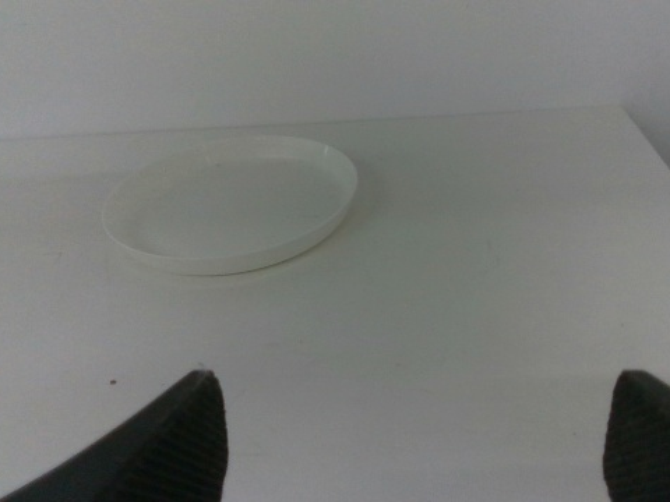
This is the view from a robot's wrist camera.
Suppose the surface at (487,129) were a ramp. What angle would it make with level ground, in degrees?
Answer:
0 degrees
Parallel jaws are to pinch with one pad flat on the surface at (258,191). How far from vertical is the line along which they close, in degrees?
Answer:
0 degrees
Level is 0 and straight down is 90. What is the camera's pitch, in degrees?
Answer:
34 degrees
